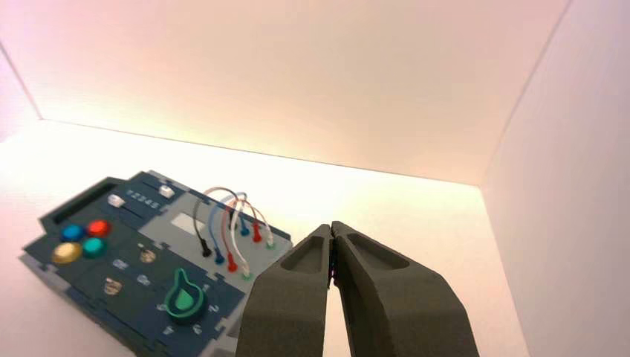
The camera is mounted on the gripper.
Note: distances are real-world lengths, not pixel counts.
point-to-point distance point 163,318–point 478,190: 64.6 centimeters
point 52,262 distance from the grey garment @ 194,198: no grey garment in this image
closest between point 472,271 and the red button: the red button
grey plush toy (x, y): not in view
